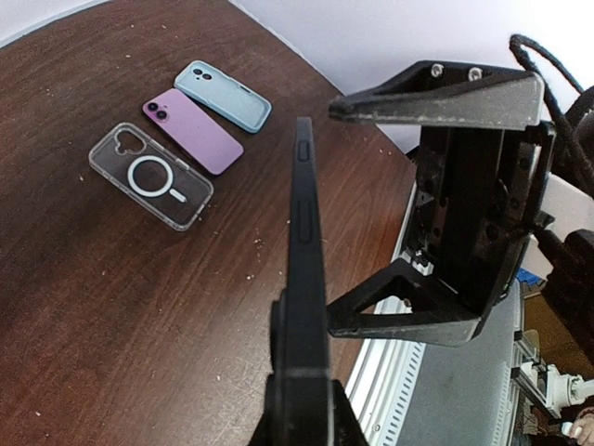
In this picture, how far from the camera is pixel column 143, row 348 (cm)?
26.8
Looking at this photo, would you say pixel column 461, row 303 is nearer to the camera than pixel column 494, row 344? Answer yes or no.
yes
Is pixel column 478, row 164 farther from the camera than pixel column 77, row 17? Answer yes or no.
no
